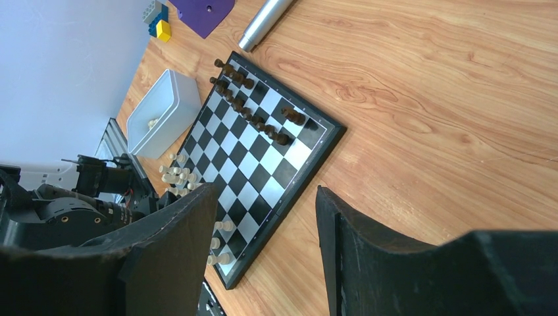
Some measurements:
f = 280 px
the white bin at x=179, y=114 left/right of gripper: left
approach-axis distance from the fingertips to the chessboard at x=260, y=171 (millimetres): 161
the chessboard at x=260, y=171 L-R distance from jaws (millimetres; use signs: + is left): 17
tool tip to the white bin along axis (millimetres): 326
